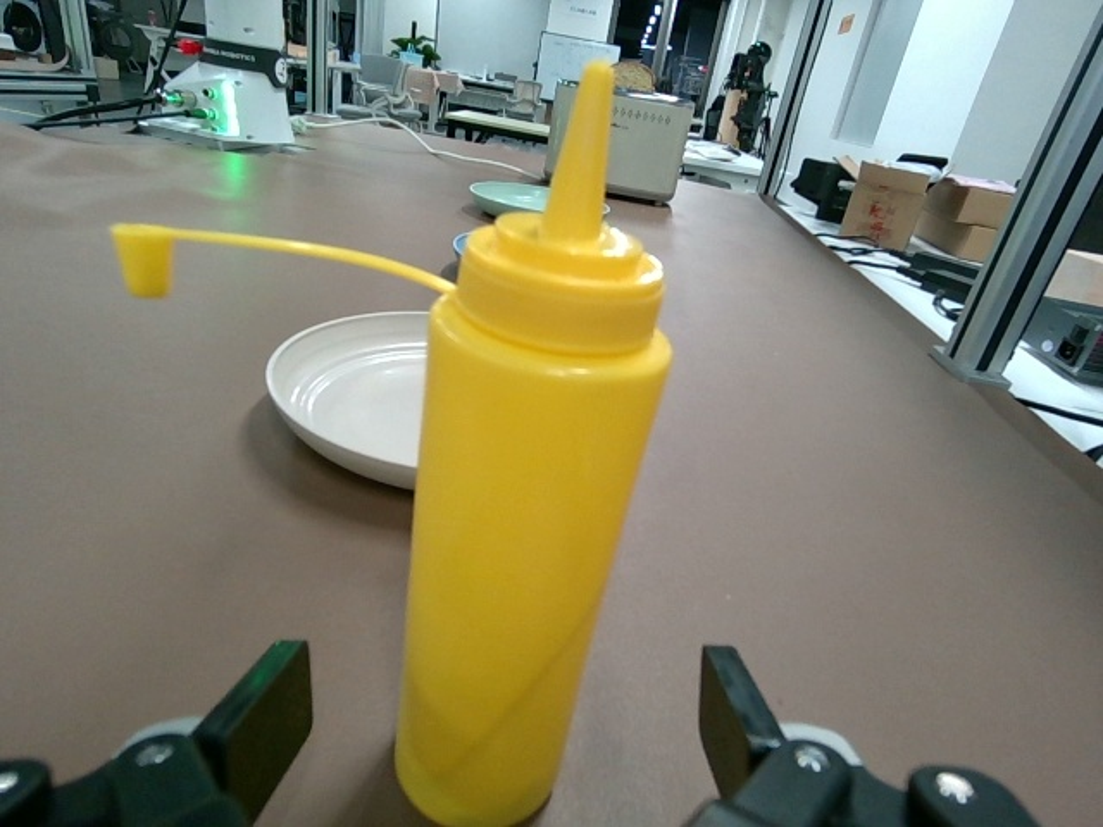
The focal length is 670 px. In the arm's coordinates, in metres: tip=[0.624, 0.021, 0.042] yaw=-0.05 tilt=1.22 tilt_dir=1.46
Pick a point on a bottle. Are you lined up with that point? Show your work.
Bottle: at (548, 357)
Where the gripper would land, going straight down: (511, 659)
Gap right in the image: about -0.004 m
Gap up in the image: about -0.017 m, after correcting for the viewing angle (in raw pixels, the point is above the landing spot)
Image right, in the arm's axes = (cos(yaw), sin(yaw)) = (cos(-0.05), sin(-0.05)) = (0.999, -0.050)
Image up, in the arm's axes = (-sin(yaw), cos(yaw)) = (0.050, 0.999)
Move = gap right * image right + gap up * image up = -0.004 * (0.999, -0.050) + (-0.017) * (0.050, 0.999) = (-0.005, -0.017) m
New position = tip + move = (0.624, 0.021) + (-0.005, -0.017) = (0.619, 0.004) m
Length of the move = sqrt((-0.005)^2 + (-0.017)^2) = 0.018 m
Lined up (within 0.02 m)? 0.018 < 0.02, so yes
